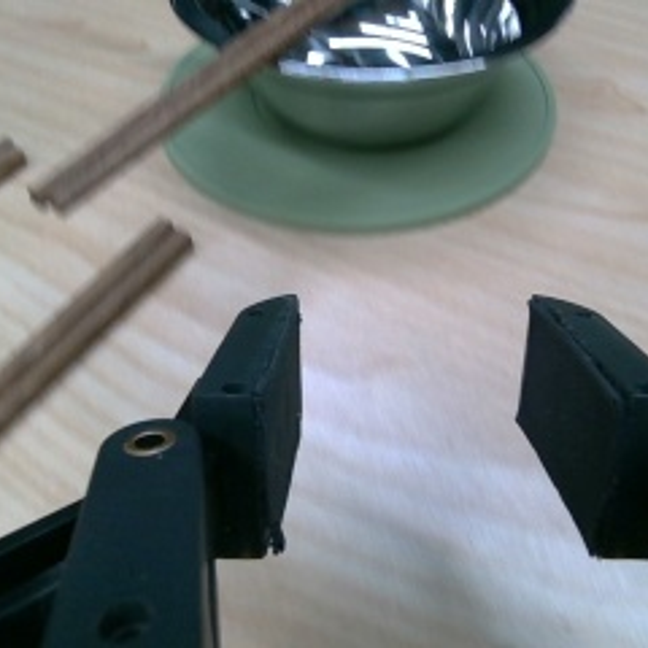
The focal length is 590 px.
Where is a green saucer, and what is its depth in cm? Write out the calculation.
Location: (301, 182)
Edges: (182, 172), (552, 132)
Size in the image = √((552 − 182)² + (172 − 132)²) = 372 px
Actual size ≈ 13.9 cm
Depth = focal length × actual size ÷ size in the image = 590 × 13.9 ÷ 372 = 22.0 cm
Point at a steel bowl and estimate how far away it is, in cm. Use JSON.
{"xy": [384, 76], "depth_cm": 16.5}
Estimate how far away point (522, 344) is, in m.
0.17
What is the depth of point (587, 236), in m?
0.20
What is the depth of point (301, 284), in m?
0.18
